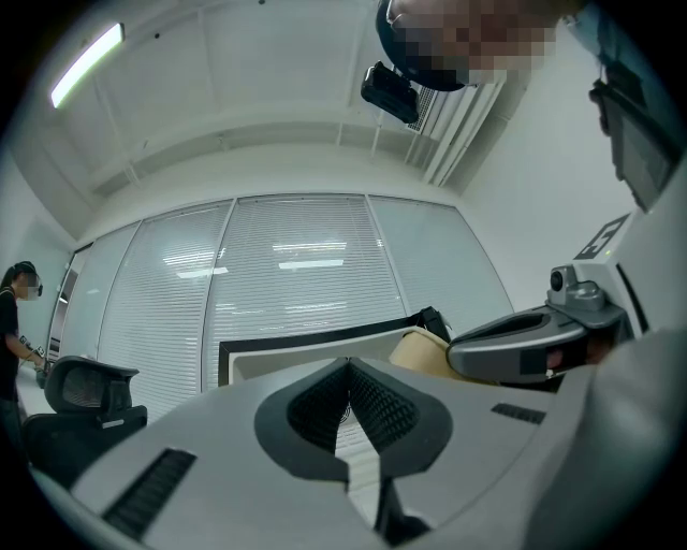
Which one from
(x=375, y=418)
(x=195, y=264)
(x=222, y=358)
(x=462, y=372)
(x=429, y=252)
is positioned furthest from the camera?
(x=429, y=252)

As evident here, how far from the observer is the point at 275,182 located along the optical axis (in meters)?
1.145

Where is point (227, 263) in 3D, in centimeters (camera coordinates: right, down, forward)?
(-69.3, -7.2, 84.4)

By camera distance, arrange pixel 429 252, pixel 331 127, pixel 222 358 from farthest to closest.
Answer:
1. pixel 331 127
2. pixel 429 252
3. pixel 222 358

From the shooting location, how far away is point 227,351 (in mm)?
248

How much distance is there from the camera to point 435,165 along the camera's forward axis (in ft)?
4.471

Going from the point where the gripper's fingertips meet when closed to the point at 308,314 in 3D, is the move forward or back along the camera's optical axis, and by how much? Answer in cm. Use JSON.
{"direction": "forward", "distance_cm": 68.4}

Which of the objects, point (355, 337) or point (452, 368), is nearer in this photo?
point (452, 368)

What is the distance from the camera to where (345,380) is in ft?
0.318

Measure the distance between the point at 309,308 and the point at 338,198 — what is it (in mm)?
860

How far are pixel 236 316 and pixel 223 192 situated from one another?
3.298 ft

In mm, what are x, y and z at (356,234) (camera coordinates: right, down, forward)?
(85, -270, 1048)

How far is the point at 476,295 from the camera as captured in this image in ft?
3.205

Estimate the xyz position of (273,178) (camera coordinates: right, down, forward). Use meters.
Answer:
(-0.581, -0.797, 1.160)

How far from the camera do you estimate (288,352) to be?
0.890ft

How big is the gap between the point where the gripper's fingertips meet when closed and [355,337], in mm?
198

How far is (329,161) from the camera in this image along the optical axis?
54.41 inches

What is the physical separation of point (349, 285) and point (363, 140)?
1.760 m

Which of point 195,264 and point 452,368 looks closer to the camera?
point 452,368

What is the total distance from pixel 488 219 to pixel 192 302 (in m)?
2.510

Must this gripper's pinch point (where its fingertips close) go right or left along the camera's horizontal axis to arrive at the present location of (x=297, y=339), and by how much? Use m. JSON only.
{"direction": "left", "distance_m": 0.092}

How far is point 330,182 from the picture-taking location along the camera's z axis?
1229 millimetres

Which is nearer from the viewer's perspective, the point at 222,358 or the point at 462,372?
the point at 462,372

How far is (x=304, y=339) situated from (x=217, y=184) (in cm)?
156.0

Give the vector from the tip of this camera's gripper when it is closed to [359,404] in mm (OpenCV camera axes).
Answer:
(2, 30, -21)

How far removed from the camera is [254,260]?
2.869 feet

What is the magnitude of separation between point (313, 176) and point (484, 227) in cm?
174.1
